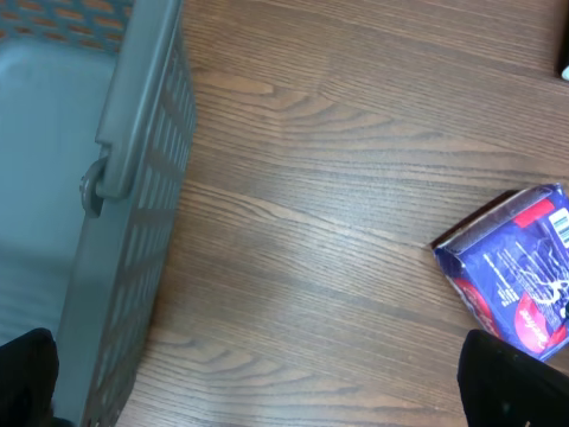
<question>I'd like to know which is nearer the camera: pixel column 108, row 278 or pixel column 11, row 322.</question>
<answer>pixel column 108, row 278</answer>
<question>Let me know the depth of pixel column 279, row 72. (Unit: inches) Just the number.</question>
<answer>16.5</answer>
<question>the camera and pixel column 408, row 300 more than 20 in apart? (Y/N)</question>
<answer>N</answer>
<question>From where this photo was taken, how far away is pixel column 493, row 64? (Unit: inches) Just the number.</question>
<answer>17.0</answer>
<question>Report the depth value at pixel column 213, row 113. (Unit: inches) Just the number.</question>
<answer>16.3</answer>
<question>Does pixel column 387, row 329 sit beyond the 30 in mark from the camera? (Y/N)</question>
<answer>N</answer>
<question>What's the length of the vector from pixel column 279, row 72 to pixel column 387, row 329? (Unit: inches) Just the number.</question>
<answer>11.7</answer>
